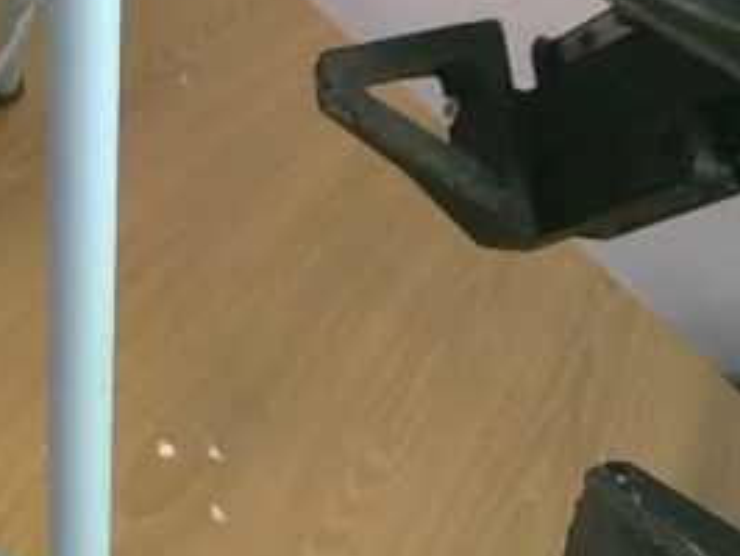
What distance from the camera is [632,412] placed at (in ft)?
2.14

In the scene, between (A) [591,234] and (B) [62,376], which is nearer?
(B) [62,376]

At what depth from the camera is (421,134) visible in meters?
0.30

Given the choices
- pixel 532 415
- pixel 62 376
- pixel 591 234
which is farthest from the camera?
pixel 532 415

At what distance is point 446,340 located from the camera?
1.919 feet

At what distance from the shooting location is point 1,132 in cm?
47.2

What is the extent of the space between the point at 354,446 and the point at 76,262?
0.32 metres

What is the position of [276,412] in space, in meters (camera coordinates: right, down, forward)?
(-0.041, 0.058, 0.485)

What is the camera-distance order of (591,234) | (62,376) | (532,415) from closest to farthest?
1. (62,376)
2. (591,234)
3. (532,415)

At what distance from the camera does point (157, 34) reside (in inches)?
22.98

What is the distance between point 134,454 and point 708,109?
24.8cm

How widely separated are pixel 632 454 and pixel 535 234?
0.34 meters

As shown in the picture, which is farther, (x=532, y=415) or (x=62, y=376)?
(x=532, y=415)

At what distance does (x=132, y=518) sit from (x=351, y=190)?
0.835 ft

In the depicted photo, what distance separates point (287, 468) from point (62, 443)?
26.1 cm

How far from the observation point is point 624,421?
64.0 centimetres

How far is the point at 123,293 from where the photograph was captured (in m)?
0.47

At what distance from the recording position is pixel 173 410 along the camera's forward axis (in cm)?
44.9

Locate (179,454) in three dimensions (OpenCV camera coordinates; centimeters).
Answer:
(-7.6, 7.0, 43.9)

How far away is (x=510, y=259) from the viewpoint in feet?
2.18

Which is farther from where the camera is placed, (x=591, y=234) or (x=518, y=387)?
(x=518, y=387)

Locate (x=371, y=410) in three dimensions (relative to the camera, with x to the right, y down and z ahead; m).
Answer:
(-0.001, 0.060, 0.521)

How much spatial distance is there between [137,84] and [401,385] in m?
0.20
